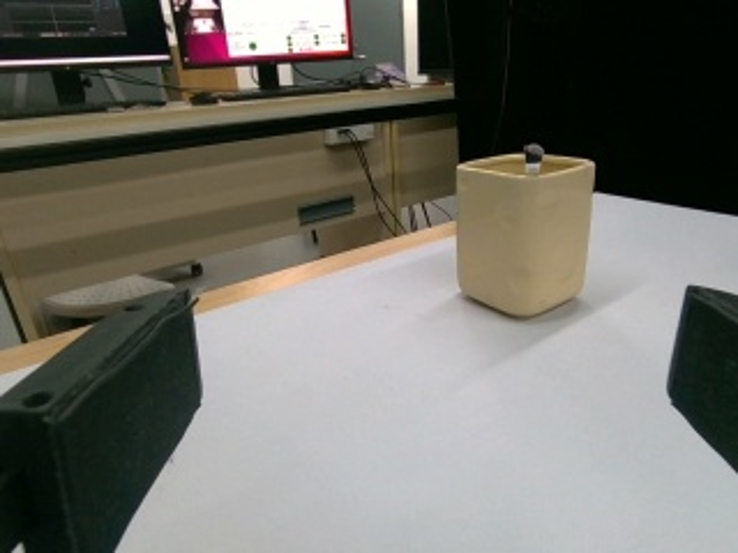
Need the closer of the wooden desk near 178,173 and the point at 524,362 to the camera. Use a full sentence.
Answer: Of the two, the wooden desk near 178,173 and the point at 524,362, the one nearest the camera is the point at 524,362.
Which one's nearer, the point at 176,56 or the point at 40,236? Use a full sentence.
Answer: The nearer to the camera, of the point at 176,56 and the point at 40,236, is the point at 40,236.
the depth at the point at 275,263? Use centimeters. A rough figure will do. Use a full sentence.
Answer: Relative to the camera, the point at 275,263 sits at a depth of 228 cm.
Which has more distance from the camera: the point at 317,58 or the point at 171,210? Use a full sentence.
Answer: Depth comparison of the point at 171,210 and the point at 317,58: the farther is the point at 317,58.
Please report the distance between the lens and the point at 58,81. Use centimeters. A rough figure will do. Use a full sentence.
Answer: The point at 58,81 lies at roughly 156 cm from the camera.
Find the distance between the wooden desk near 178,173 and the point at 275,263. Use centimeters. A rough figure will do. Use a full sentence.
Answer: The estimated distance from the point at 275,263 to the wooden desk near 178,173 is 93 cm.
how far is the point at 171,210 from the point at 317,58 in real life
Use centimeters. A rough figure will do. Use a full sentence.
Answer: distance from the point at 317,58 to the point at 171,210 is roughly 79 cm
